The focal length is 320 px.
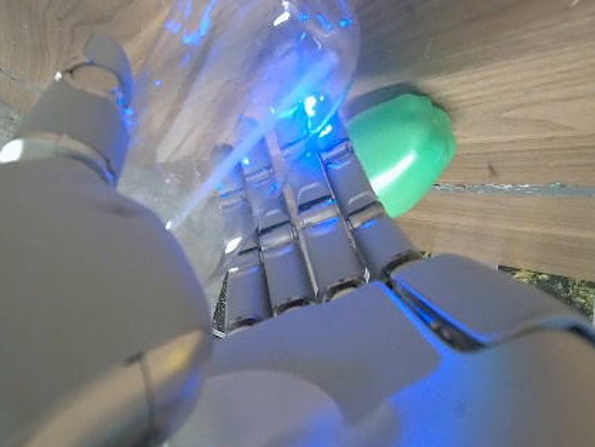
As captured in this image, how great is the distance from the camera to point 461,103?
0.200 metres

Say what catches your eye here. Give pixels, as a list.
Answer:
- bottle (263, 52)

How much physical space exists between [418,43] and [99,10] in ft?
0.743

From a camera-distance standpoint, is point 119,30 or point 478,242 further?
point 478,242

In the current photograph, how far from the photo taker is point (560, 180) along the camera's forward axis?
0.792 ft

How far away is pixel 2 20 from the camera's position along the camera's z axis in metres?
0.298

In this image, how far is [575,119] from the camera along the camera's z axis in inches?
7.23

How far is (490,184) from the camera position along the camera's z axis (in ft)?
0.923

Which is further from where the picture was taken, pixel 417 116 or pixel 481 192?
pixel 481 192

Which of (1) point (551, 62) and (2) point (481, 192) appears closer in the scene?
(1) point (551, 62)

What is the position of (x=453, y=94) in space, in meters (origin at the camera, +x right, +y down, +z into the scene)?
(0.092, -0.070, 0.195)

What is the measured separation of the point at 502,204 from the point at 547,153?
95 mm

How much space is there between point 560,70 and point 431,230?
0.309 m

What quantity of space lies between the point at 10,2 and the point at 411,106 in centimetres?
33.6

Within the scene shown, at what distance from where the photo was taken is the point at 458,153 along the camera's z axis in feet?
0.828

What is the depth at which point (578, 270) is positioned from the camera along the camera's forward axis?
404 mm

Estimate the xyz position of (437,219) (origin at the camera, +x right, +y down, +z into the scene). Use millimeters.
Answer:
(171, -5, 402)

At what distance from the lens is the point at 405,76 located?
194mm
